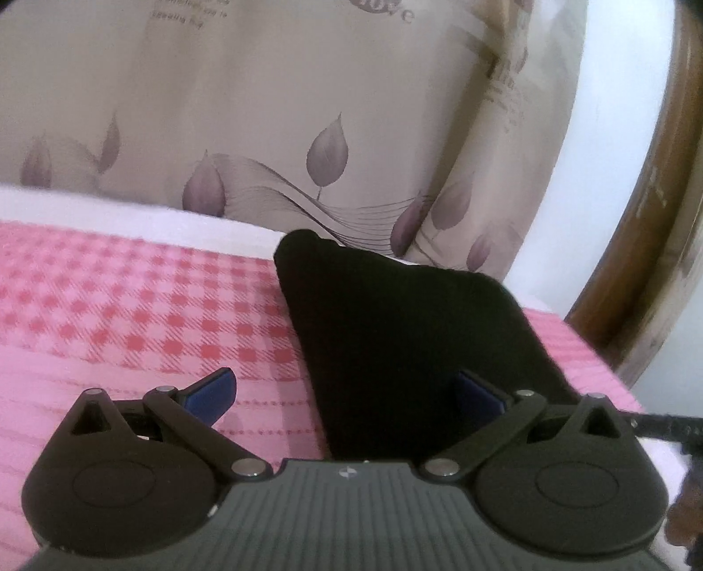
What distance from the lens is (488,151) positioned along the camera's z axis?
0.38 m

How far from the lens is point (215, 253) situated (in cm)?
30.4

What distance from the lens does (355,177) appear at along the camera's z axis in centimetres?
41.3

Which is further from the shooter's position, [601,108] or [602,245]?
[602,245]

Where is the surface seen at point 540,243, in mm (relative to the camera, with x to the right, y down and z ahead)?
(391, -88, 603)

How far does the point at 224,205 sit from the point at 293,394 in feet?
0.89

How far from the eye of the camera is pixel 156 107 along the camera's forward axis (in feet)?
0.91

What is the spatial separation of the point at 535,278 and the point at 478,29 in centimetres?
52.7

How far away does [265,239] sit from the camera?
1.203 feet

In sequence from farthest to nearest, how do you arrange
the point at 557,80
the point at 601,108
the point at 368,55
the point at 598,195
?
the point at 598,195 > the point at 601,108 > the point at 557,80 > the point at 368,55

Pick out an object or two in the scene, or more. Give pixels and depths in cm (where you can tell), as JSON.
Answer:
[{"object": "pink checked bed cover", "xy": [130, 308], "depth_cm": 19.7}, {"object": "black garment", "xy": [395, 325]}]

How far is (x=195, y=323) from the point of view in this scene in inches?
8.45

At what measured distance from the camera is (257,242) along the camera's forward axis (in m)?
0.35

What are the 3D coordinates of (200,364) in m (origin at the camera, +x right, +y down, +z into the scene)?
(-0.094, 0.049, 0.187)

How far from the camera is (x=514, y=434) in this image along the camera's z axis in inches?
2.73

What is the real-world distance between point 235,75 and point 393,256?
0.33 m

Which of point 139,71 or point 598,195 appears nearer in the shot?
point 139,71

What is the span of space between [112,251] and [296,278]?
0.17 metres
